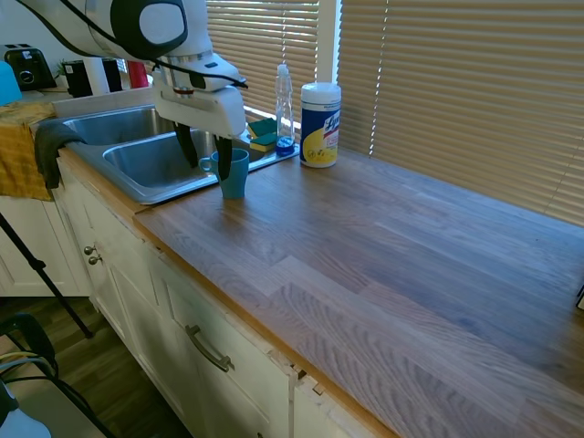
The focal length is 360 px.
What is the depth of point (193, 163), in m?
0.710
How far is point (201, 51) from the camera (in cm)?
54.8
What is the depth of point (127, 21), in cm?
42.7
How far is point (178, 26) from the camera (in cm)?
47.5
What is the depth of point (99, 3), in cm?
43.0
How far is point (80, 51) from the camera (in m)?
0.509
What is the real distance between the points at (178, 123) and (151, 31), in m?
0.225
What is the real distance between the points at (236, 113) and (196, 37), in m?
0.120
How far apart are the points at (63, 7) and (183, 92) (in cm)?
18.0
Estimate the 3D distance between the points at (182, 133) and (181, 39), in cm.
20.7
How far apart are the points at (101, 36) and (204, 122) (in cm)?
18.9
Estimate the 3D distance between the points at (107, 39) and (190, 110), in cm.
17.4
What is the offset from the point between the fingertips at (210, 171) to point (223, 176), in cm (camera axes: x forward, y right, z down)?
-3.6, 3.2, 1.5
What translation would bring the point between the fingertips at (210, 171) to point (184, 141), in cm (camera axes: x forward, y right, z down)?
-1.8, -4.4, -5.3
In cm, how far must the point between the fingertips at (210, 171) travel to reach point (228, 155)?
7.2
